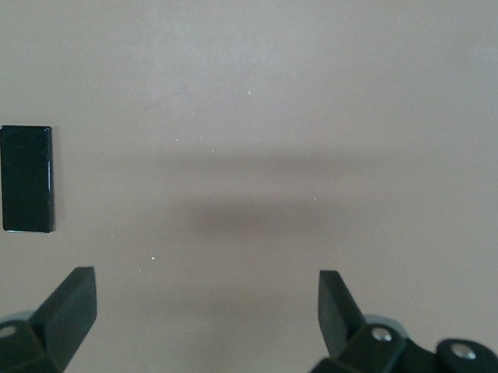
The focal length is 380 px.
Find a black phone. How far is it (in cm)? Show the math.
Location: (25, 144)
Edges: (25, 126), (28, 231)
Size in pixels = sqrt((28 - 25)^2 + (231 - 126)^2) = 105 px
Real size: about 15.7 cm
Distance from the camera = focal length * real size / size in pixels = 380 * 15.7 / 105 = 56.8 cm
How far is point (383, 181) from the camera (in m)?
0.55
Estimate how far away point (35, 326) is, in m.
0.11
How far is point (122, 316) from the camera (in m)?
0.58
